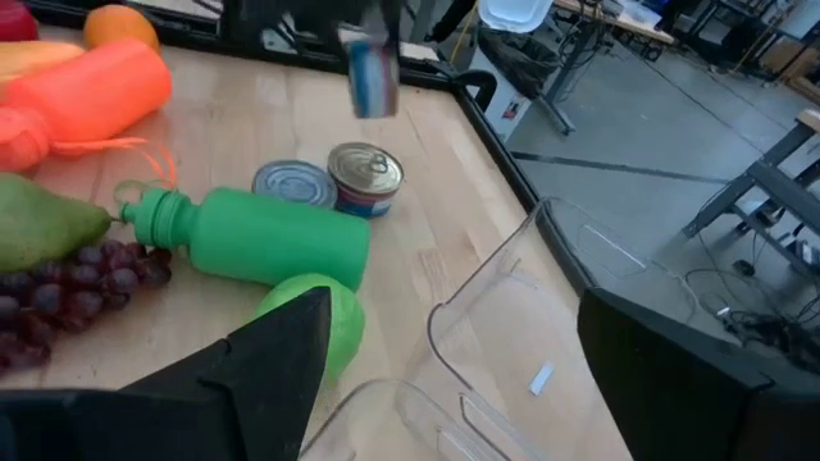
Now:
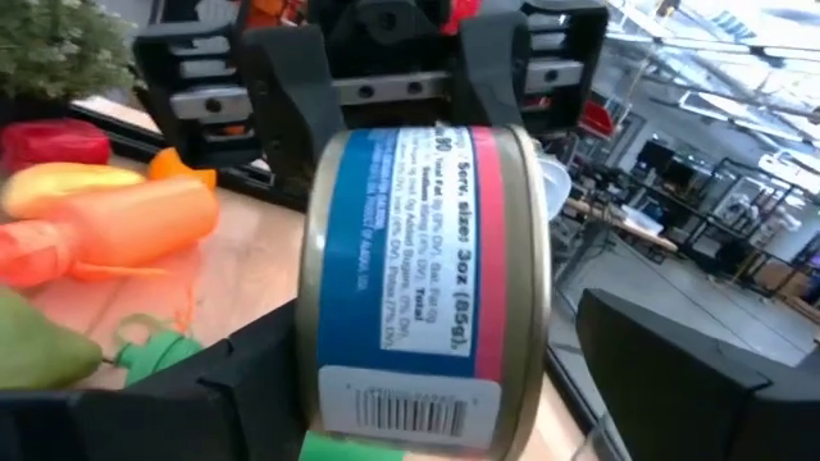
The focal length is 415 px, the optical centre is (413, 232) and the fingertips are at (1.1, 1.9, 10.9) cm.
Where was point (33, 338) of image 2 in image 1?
[47, 210]
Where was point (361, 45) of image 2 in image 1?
out of view
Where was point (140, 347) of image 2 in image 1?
[136, 204]
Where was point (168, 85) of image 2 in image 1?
out of view
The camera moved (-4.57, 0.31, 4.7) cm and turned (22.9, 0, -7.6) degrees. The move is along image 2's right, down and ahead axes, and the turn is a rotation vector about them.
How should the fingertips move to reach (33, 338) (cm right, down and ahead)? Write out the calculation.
In image 1: (47, 210)
Lens distortion: small, but the parallax is too slight for a reliable depth
Estimated depth ≈ 23.2 cm
Right of the camera ≈ -21.5 cm
Down from the camera ≈ 6.0 cm
From the fingertips = (right, down, depth) - fingertips = (-21.5, 6.0, 23.2) - (1.1, 1.9, 10.9) = (-22.6, 4.1, 12.3) cm
Between the fingers? no
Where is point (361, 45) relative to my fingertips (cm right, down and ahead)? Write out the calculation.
In image 1: out of view, so can't triangulate
Estimated depth ≈ 17.0 cm
Right of the camera = (x - centre x) * depth / focal length = (361 - 413) * 17.0 / 415 = -2.1 cm
Down from the camera = (y - centre y) * depth / focal length = (45 - 232) * 17.0 / 415 = -7.7 cm
From the fingertips = (right, down, depth) - fingertips = (-2.1, -7.7, 17.0) - (1.1, 1.9, 10.9) = (-3.2, -9.6, 6.1) cm
Between the fingers? no
